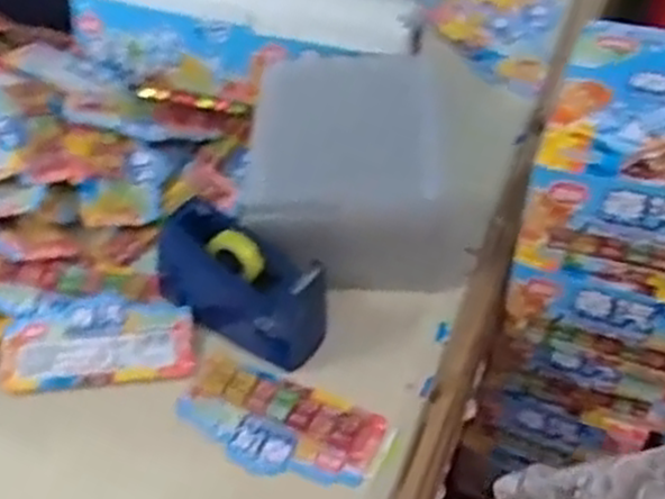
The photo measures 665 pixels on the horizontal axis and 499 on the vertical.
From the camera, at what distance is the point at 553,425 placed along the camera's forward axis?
773 millimetres

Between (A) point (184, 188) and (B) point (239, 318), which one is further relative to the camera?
(A) point (184, 188)

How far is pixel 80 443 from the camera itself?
596mm

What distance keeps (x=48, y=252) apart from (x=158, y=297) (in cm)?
10.3

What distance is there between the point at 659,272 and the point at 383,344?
0.661 feet

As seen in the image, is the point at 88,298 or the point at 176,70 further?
the point at 176,70

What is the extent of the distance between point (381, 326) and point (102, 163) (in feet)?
0.968

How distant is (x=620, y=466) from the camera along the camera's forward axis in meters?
0.360

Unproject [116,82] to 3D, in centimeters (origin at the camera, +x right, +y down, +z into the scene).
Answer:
(-22.1, -17.0, 85.9)

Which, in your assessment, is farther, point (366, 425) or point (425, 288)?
point (425, 288)

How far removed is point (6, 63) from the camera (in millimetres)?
825

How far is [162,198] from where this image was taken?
2.476ft

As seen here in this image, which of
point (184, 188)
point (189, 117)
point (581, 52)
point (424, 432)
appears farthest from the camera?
point (189, 117)

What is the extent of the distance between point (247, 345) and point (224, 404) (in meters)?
0.056

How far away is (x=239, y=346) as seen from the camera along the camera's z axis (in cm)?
66.0

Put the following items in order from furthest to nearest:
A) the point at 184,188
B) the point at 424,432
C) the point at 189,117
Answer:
the point at 189,117 → the point at 184,188 → the point at 424,432

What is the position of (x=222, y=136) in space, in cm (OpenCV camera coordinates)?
(-10.5, -10.7, 80.8)

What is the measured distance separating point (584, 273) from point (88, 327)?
1.231 ft

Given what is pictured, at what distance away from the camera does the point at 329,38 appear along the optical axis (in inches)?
31.47

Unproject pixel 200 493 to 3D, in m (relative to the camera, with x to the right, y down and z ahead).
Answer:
(-0.090, 0.167, 0.571)

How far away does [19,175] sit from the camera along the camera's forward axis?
72.5cm

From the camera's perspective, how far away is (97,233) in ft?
2.332

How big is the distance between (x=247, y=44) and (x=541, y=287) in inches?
14.41
